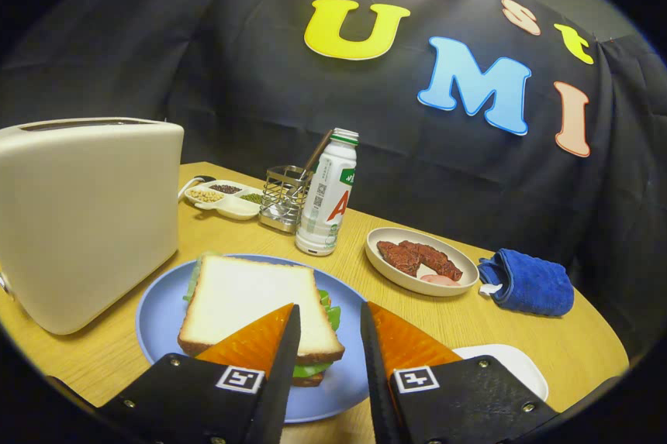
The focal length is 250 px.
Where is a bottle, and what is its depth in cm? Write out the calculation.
Location: (330, 188)
Endpoints: (309, 186), (348, 197)
Apparent size = √((348 − 309)² + (197 − 186)²) = 41 px
Actual size ≈ 5.6 cm
Distance = focal length × actual size / apparent size = 250 × 5.6 / 41 = 34.1 cm
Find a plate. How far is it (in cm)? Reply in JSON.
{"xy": [385, 233], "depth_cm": 47.7}
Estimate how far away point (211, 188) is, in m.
0.461
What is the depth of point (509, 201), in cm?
62.8
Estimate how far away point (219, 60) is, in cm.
65.4
